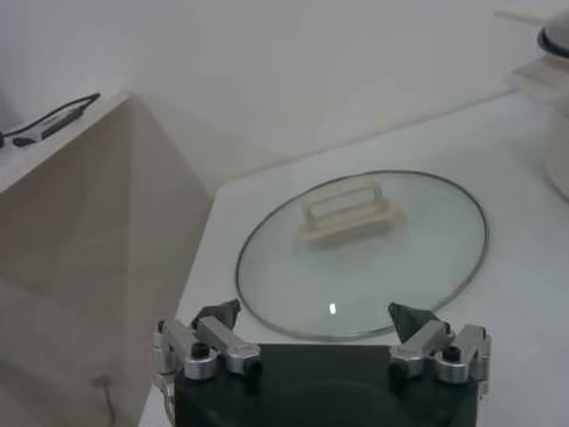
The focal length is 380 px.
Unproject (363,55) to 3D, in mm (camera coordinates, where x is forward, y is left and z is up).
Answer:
(570, -119, 239)

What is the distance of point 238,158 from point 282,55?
18.3cm

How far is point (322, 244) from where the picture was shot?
43.4 cm

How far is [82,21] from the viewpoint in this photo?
1.812ft

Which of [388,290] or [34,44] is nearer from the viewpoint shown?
[388,290]

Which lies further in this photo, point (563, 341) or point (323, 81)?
point (323, 81)

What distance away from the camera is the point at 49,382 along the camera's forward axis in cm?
94.4

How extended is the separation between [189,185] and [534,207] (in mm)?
525

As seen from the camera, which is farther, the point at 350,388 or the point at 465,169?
the point at 465,169

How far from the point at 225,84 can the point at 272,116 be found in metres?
0.088

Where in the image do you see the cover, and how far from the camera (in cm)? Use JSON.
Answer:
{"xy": [363, 250], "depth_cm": 40.6}

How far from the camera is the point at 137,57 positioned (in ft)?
1.889

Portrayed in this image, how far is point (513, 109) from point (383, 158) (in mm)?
203

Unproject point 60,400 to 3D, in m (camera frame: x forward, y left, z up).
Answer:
(0.984, 0.568, -0.475)

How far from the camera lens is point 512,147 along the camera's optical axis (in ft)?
1.524

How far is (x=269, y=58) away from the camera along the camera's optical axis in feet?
1.887

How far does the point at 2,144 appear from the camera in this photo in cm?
45.9

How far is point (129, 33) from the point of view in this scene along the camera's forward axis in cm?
55.9
